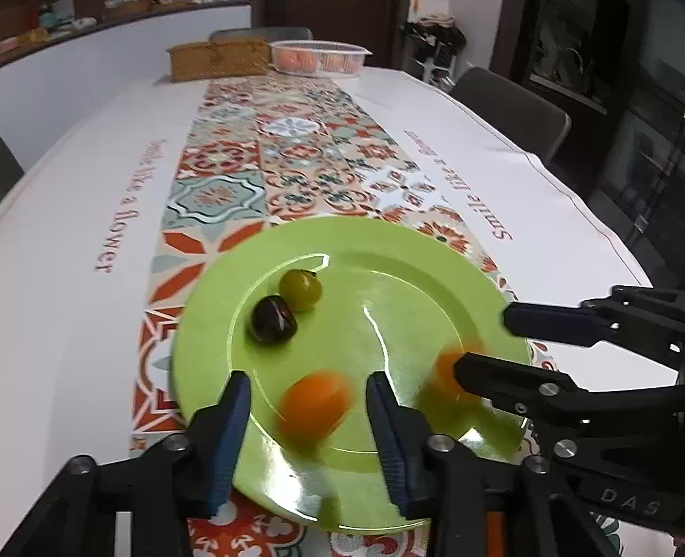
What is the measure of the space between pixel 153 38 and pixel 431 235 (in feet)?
5.903

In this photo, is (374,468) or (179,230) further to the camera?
(179,230)

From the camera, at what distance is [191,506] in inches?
2.32

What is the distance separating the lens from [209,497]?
62mm

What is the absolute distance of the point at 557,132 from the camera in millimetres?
500

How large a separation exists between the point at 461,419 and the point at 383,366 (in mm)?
58

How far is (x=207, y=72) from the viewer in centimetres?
68.9

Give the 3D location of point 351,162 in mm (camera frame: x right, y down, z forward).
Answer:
(13, -139, 390)

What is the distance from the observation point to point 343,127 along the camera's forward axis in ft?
1.556

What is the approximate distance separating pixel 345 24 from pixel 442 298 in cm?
230.3

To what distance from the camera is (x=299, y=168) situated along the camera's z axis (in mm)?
367

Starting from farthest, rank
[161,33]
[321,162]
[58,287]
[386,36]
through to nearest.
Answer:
[386,36] → [161,33] → [321,162] → [58,287]

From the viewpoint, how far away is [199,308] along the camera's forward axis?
0.625ft

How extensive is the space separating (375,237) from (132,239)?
0.211 m

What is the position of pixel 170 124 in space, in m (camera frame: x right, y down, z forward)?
(-0.274, -0.258, 0.457)

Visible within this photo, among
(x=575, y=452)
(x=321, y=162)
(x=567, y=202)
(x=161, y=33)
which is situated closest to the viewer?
(x=575, y=452)

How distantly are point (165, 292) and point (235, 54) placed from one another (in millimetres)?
747

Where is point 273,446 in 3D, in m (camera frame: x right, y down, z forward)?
(-0.032, 0.081, 0.147)

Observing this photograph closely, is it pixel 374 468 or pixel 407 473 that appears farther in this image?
pixel 374 468

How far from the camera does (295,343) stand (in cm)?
20.0

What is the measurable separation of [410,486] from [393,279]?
189mm

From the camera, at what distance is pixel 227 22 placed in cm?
127.7

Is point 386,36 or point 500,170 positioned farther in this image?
point 386,36
